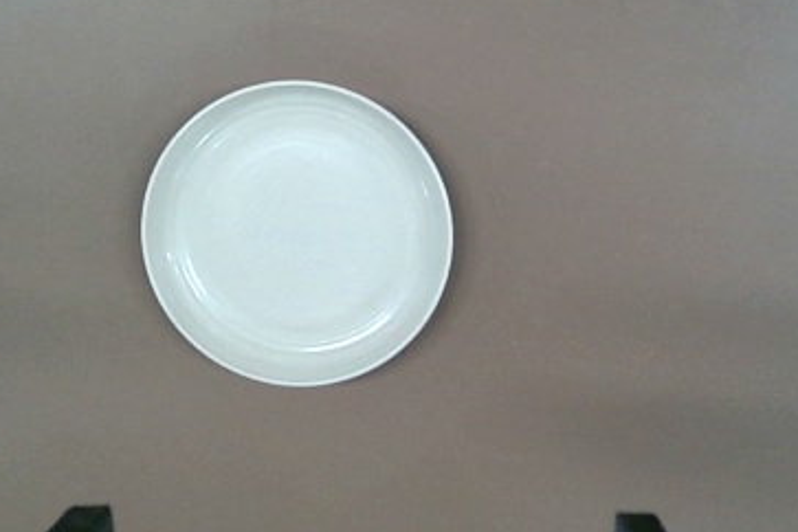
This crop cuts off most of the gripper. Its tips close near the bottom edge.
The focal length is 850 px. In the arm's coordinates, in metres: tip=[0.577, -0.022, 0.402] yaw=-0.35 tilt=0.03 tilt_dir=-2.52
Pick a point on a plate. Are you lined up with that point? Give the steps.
Plate: at (297, 212)
Where the gripper would land: (414, 228)
Error right in the image ≈ -0.076 m
Error up in the image ≈ 0.011 m
Image right, in the arm's axes = (cos(yaw), sin(yaw)) = (cos(-0.35), sin(-0.35)) = (0.939, -0.343)
Image up, in the arm's axes = (-sin(yaw), cos(yaw)) = (0.343, 0.939)
Move = error right × image right + error up × image up = -0.076 × (0.939, -0.343) + 0.011 × (0.343, 0.939) = (-0.068, 0.036) m
Target = tip + move = (0.577, -0.022) + (-0.068, 0.036) = (0.509, 0.014) m
Length of the move = √((-0.068)² + 0.036²) = 0.077 m
Lined up (within 0.02 m)? 0.077 ≥ 0.02, so no
